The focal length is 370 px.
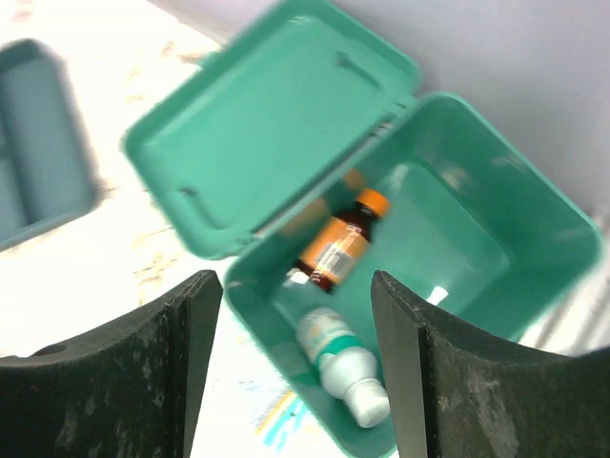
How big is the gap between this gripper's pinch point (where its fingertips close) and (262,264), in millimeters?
160

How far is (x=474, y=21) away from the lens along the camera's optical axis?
0.830ft

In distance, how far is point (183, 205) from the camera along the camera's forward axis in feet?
0.97

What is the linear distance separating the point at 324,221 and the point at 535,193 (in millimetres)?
167

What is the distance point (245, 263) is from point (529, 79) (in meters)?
0.24

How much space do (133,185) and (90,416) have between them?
37.8 centimetres

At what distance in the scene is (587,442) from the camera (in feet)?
0.13

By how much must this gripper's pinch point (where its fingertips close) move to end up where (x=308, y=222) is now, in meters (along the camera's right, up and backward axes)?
(0.006, 0.027, -0.156)

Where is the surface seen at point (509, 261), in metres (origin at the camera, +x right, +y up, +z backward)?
(0.190, -0.028, -0.349)

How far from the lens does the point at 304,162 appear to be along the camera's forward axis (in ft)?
0.92

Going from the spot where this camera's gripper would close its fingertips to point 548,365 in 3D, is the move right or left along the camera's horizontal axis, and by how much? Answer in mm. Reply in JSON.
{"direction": "right", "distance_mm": 32}

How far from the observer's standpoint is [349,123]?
0.934 ft

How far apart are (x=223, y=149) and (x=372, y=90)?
0.13 metres

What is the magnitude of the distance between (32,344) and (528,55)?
1.679 feet

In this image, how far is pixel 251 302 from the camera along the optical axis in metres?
0.30

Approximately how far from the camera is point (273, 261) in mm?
324

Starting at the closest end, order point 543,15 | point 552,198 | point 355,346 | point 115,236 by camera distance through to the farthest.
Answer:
1. point 543,15
2. point 552,198
3. point 355,346
4. point 115,236

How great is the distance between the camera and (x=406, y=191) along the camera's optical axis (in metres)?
0.38

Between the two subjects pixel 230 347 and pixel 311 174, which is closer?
pixel 311 174

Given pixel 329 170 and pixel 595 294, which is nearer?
pixel 329 170

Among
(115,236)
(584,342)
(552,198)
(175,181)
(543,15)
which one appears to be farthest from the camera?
(115,236)

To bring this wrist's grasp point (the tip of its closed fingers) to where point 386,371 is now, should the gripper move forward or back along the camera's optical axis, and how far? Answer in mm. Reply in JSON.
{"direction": "back", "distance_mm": 29}

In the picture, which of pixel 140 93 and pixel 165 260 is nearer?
pixel 165 260

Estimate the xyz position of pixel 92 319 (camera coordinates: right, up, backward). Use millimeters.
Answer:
(-221, -90, -380)

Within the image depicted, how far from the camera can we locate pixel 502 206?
12.18 inches

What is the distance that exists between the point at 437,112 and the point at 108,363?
10.66 inches

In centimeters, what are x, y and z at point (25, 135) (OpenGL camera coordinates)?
(-32.1, 11.0, -41.8)
